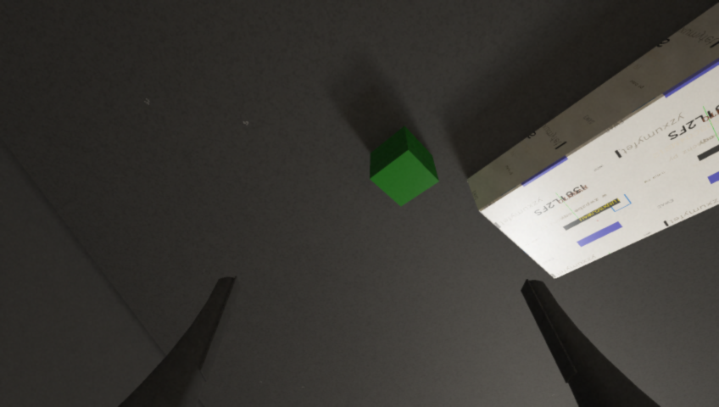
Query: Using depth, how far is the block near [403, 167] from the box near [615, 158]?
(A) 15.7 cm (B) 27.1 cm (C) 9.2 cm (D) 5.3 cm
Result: C
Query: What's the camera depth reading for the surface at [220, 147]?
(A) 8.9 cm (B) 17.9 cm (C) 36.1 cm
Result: B
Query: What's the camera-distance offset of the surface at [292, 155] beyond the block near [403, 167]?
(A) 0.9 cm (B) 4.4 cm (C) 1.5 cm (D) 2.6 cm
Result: D
